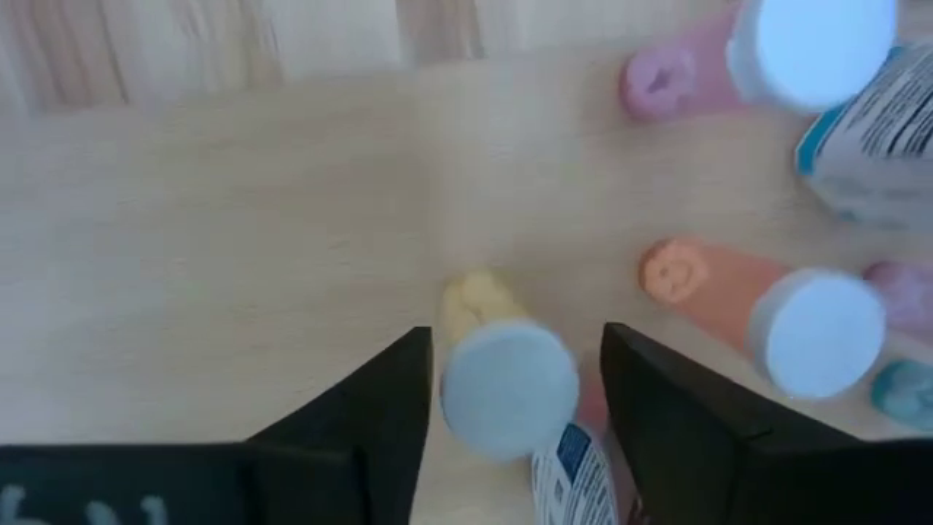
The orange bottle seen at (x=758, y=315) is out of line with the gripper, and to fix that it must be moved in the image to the left.
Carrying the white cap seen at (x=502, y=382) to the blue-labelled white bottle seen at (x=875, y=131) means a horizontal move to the right in the frame.
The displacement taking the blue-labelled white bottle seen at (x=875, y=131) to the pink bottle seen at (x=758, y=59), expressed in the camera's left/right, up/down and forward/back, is 2 inches left, 0 inches up and 2 inches back.
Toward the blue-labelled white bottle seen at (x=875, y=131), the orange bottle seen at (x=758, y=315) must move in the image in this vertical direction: up.
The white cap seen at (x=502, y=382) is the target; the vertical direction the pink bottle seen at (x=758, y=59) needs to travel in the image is down.
